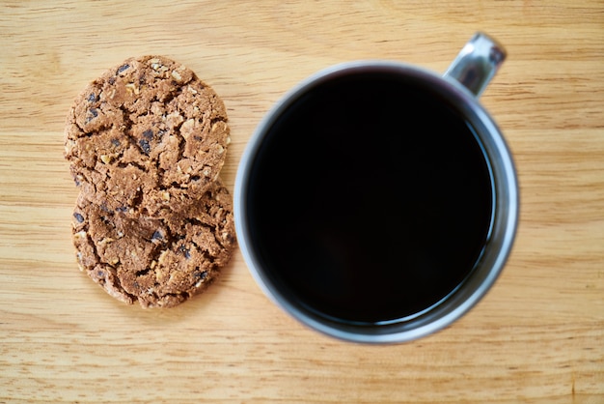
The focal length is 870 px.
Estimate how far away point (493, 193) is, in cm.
27.4
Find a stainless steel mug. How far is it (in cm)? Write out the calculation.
Pixel: (501, 178)
Opposite edges: (284, 308), (504, 50)
Span in pixels = √((504 − 284)² + (308 − 50)²) = 339 px
Actual span ≈ 10.4 cm
Distance = focal length × actual span / span in pixels = 870 × 10.4 / 339 = 26.7 cm
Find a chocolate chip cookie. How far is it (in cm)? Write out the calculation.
Pixel: (155, 248)
Opposite edges: (78, 256), (234, 241)
Span in pixels = √((234 − 78)² + (256 − 241)²) = 157 px
Actual span ≈ 5.8 cm
Distance = focal length × actual span / span in pixels = 870 × 5.8 / 157 = 32.1 cm
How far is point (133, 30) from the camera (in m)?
0.326
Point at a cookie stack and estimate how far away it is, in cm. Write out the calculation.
Pixel: (150, 182)
Opposite edges: (142, 58), (157, 305)
Span in pixels = √((157 − 142)² + (305 − 58)²) = 247 px
Actual span ≈ 9.0 cm
Distance = focal length × actual span / span in pixels = 870 × 9.0 / 247 = 31.7 cm
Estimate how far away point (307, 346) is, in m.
0.324
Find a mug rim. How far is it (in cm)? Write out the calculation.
Pixel: (425, 319)
Opposite edges: (353, 340), (419, 68)
Span in pixels = √((419 − 353)² + (340 − 68)²) = 280 px
Actual span ≈ 8.5 cm
Distance = focal length × actual span / span in pixels = 870 × 8.5 / 280 = 26.4 cm
